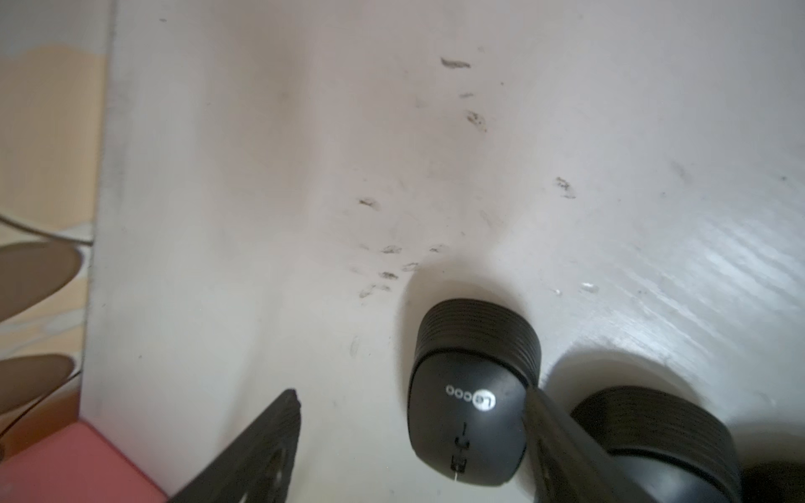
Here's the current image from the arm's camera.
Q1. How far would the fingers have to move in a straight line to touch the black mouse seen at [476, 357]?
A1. 34 millimeters

